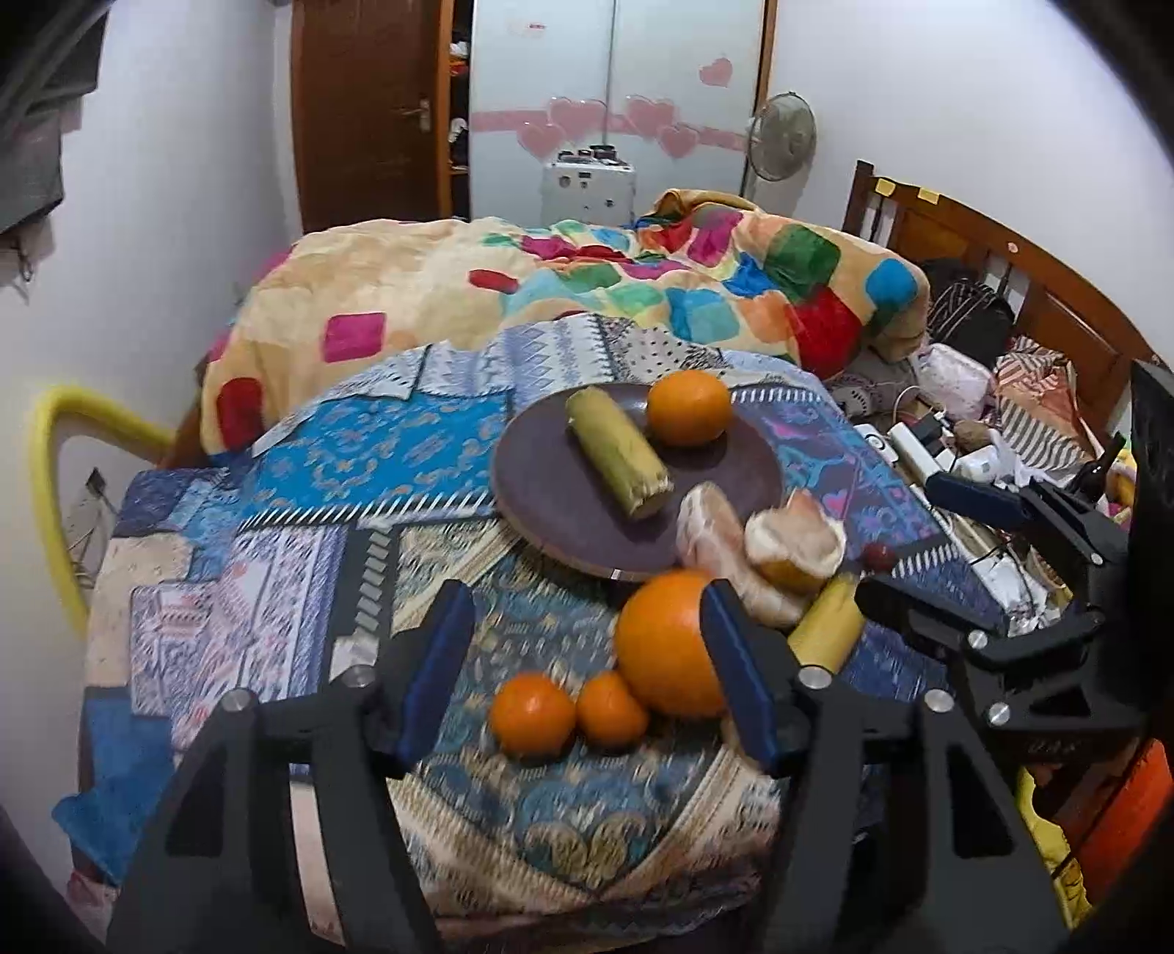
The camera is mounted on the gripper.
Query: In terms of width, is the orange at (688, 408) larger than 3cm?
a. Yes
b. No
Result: a
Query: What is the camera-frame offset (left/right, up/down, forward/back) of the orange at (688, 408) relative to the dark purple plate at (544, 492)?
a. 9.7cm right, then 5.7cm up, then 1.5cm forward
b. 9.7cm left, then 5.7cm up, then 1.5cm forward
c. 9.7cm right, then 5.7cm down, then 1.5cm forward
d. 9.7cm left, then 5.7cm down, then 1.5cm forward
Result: a
